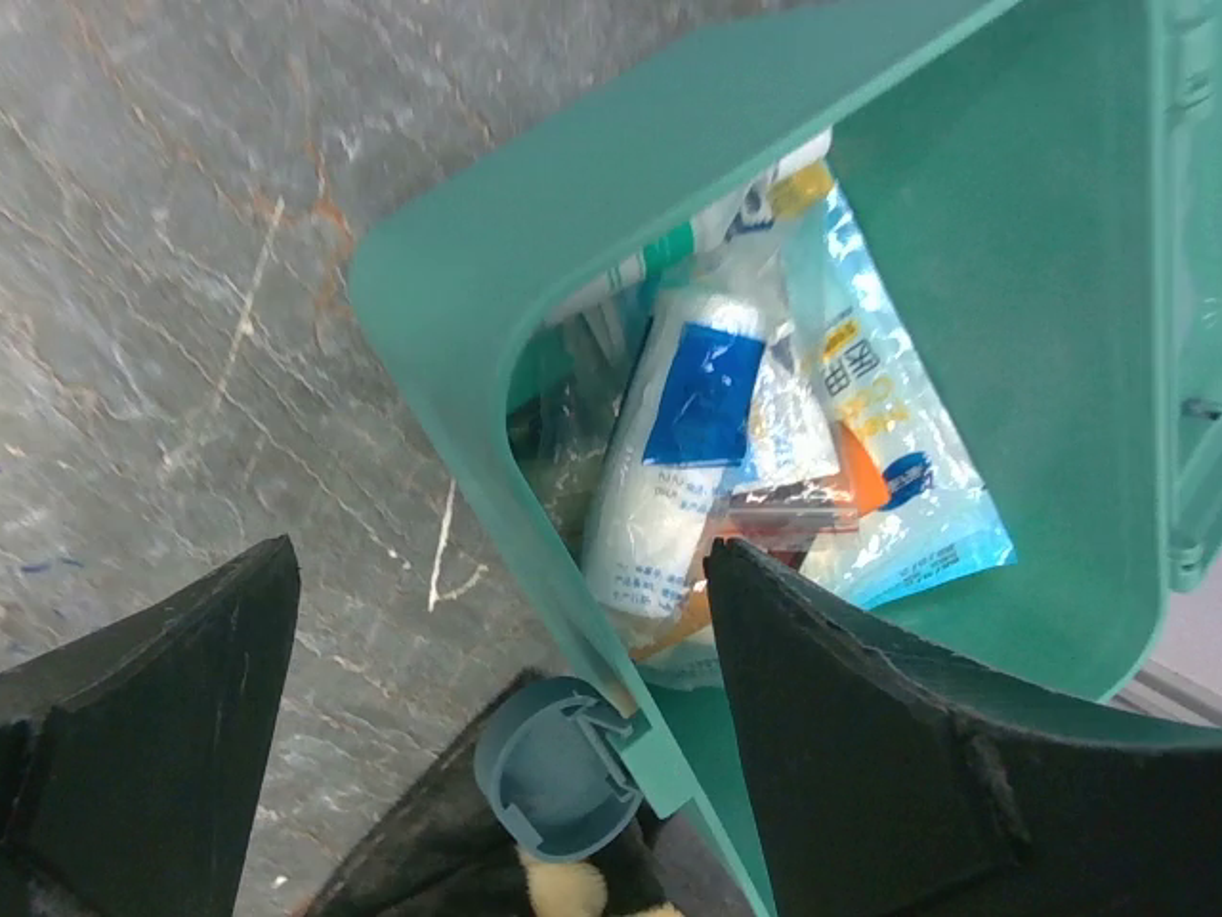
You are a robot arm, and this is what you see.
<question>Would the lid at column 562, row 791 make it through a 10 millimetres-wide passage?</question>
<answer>no</answer>
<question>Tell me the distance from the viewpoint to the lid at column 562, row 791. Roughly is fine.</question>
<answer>~188 millimetres</answer>
